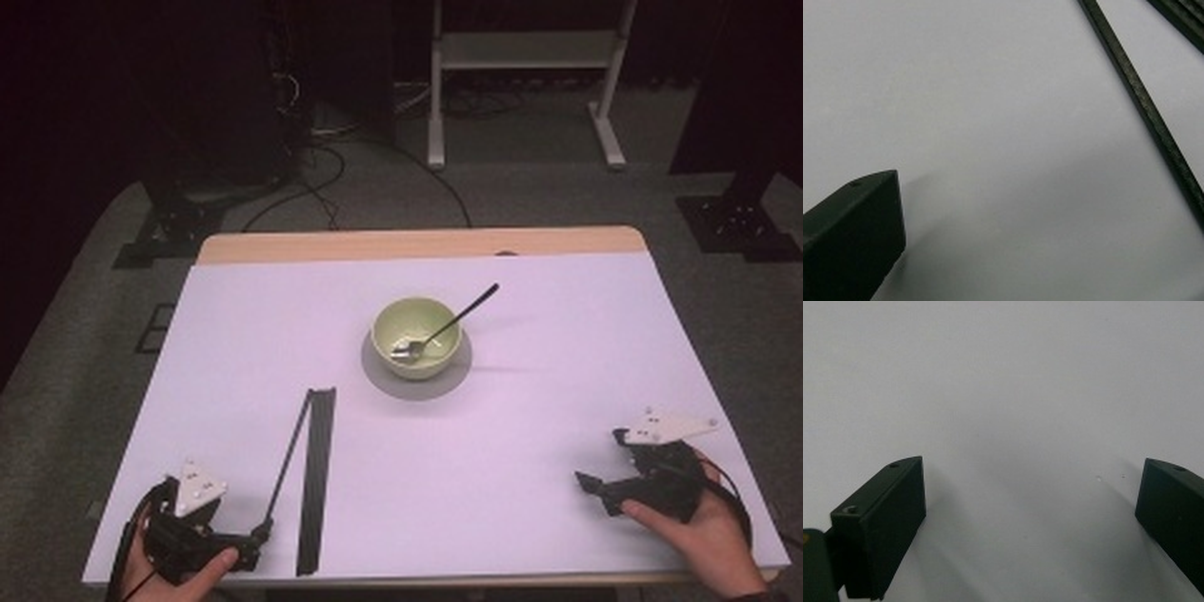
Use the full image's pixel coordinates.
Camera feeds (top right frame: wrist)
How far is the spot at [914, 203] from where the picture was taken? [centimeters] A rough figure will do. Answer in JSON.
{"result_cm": 11}
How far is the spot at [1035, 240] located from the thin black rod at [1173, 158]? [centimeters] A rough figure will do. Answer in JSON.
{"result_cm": 5}
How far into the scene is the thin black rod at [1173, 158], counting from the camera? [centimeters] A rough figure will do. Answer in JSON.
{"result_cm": 11}
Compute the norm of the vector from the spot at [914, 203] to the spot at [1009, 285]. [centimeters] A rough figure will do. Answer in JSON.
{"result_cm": 4}
